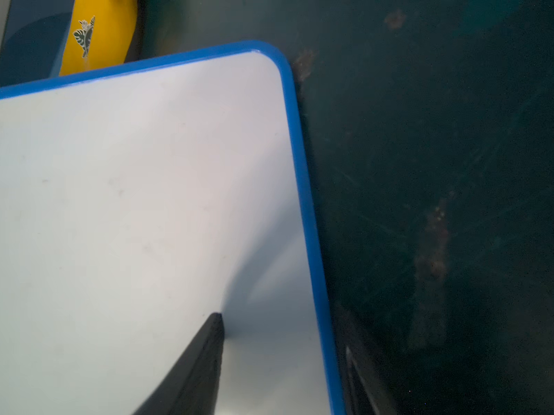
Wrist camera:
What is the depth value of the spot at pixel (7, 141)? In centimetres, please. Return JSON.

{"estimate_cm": 11.3}

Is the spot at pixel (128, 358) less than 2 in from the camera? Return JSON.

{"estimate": false}

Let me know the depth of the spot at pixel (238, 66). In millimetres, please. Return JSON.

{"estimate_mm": 104}

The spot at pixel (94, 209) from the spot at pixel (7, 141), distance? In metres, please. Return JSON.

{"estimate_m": 0.059}

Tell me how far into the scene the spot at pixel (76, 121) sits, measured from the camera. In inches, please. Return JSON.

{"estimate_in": 4.3}

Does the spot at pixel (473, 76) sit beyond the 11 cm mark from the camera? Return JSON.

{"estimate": false}

